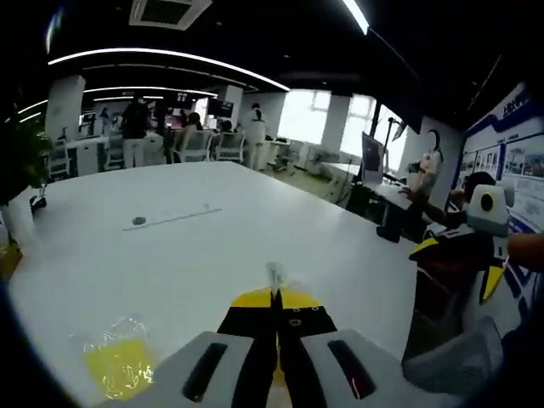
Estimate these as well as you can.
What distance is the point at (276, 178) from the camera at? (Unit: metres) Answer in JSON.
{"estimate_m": 4.0}

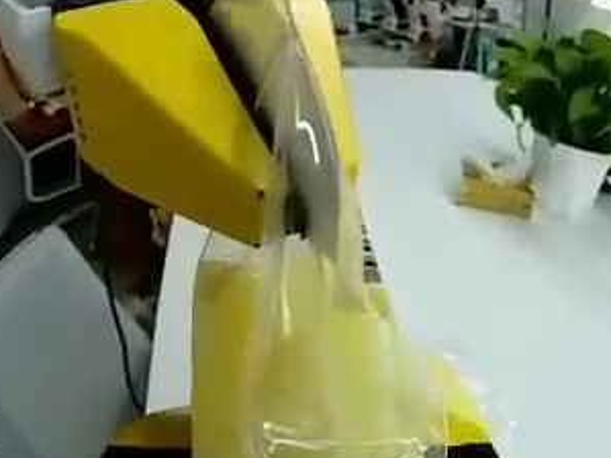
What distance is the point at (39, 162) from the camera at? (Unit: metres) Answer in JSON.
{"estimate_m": 1.6}

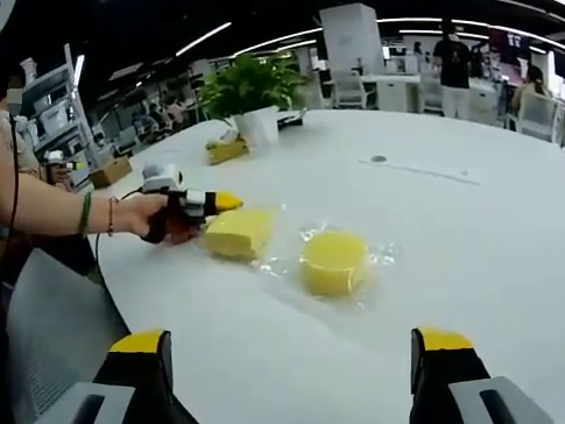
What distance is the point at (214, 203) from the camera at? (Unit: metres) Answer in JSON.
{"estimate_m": 0.4}

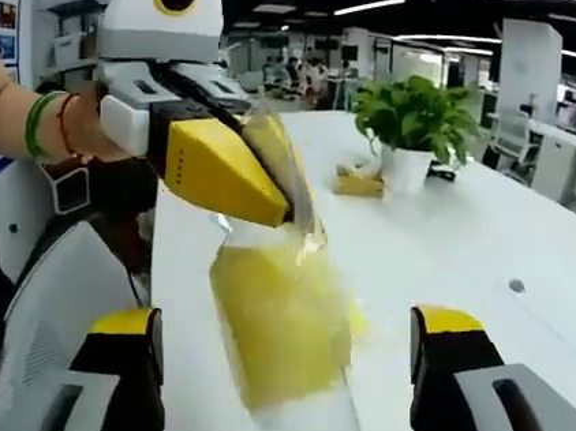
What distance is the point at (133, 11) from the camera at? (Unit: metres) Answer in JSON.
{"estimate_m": 0.1}

